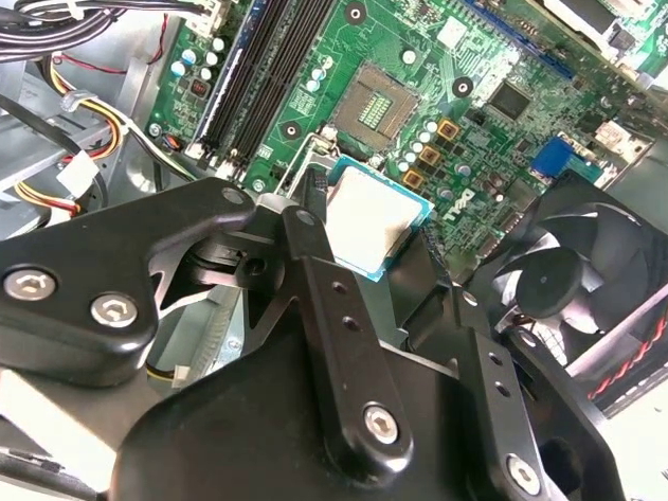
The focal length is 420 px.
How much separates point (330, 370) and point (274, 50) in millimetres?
218

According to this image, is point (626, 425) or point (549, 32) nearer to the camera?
point (626, 425)

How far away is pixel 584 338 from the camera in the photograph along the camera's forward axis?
0.169 meters

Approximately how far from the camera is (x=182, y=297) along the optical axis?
0.328 ft

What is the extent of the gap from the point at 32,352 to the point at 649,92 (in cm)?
23.3

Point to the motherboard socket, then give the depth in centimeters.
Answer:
(375, 102), 25.1 centimeters

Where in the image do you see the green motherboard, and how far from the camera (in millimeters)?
(503, 59), 239 millimeters

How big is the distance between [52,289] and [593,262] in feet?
0.667

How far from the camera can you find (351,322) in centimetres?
8.1

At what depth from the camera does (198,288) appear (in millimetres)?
103

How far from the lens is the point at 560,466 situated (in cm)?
9.4

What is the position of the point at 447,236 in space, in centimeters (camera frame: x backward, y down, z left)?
(-29.9, -1.0, -8.1)

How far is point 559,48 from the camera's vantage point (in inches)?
7.61

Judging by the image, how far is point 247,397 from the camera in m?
0.063

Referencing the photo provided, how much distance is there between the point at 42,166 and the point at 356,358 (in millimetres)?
186

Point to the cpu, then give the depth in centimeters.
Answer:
(375, 217), 14.8 centimeters

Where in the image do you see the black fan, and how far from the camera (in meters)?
(561, 275), 0.190 meters

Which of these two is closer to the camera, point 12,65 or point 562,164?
point 12,65

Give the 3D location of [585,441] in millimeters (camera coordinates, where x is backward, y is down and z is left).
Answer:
(-92, 42, -56)

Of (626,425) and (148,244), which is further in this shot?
(626,425)

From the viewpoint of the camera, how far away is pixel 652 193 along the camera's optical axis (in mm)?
211
